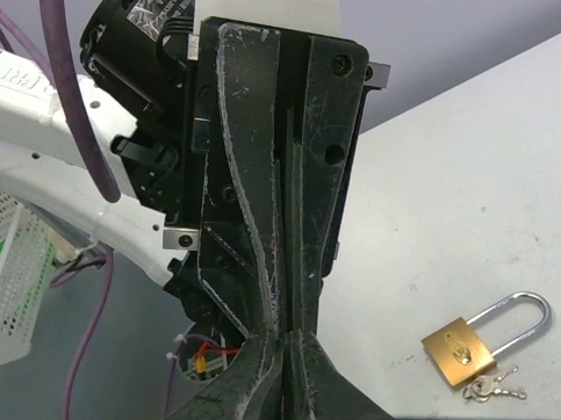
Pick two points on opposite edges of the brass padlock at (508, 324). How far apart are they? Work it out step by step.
Physical size ≈ 11.7 cm
Edges: (437, 364), (548, 303)
Size in the image = sqrt((548 - 437)^2 + (364 - 303)^2) = 127 px
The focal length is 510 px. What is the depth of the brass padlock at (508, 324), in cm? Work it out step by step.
Depth = focal length * physical size / size in the image = 510 * 11.7 / 127 = 47.0 cm
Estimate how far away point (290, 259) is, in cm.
16.6
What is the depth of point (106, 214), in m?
0.463
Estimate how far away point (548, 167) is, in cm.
55.1
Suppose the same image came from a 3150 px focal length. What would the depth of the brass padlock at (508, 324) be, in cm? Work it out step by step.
Depth = focal length * physical size / size in the image = 3150 * 11.7 / 127 = 290.2 cm
